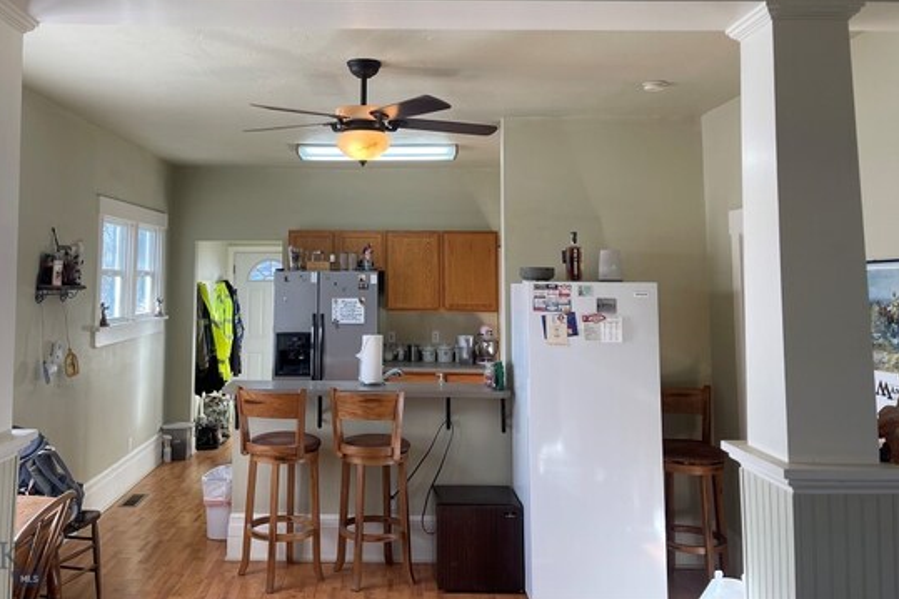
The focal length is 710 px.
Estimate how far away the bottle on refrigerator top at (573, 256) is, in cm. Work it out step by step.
Endpoints: (573, 231), (573, 281)
True size ~ 29.2 cm
Apparent size = 281 - 231 = 50 px
Distance = focal length * true size / apparent size = 710 * 29.2 / 50 = 414.6 cm
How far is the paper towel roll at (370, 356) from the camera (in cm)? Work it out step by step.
Endpoints: (369, 334), (370, 385)
True size ~ 29.1 cm
Apparent size = sqrt((370 - 369)**2 + (385 - 334)**2) = 51 px
Distance = focal length * true size / apparent size = 710 * 29.1 / 51 = 405.1 cm
